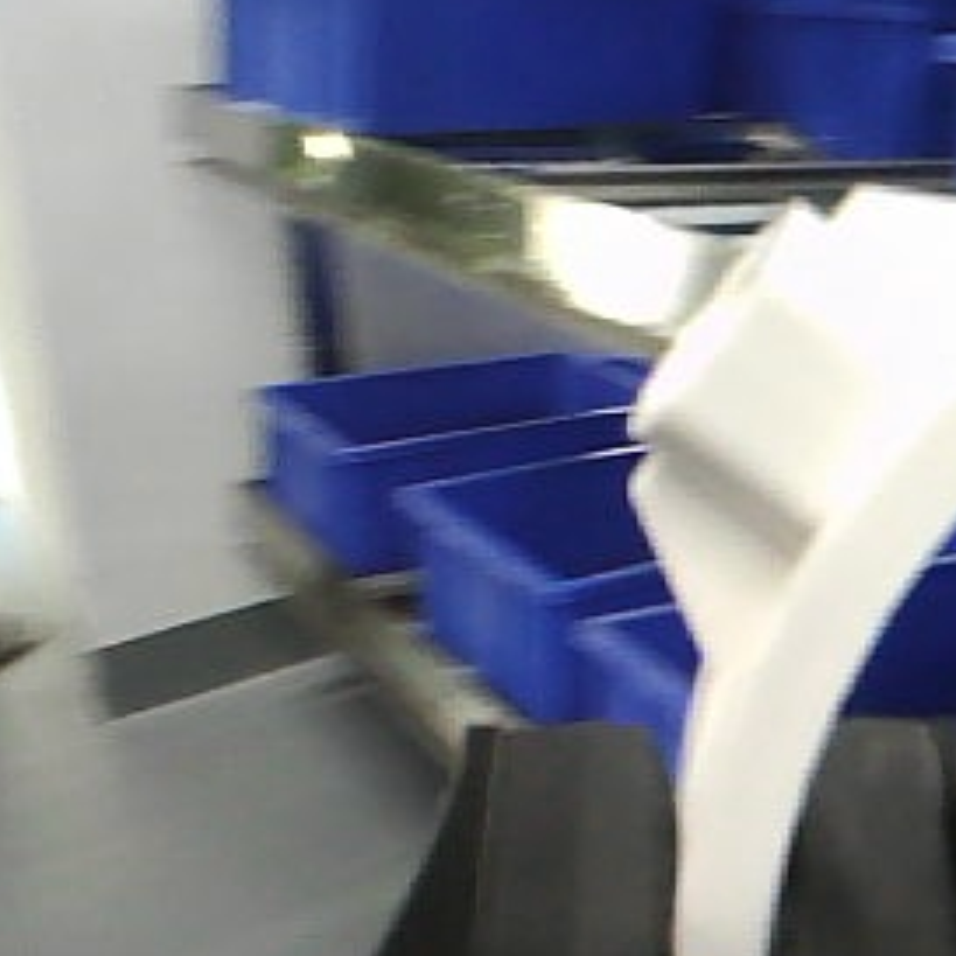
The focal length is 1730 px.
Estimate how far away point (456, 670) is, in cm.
184.7
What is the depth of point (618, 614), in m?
1.553
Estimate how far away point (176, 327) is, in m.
2.358
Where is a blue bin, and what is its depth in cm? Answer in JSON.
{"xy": [376, 43], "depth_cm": 170.3}
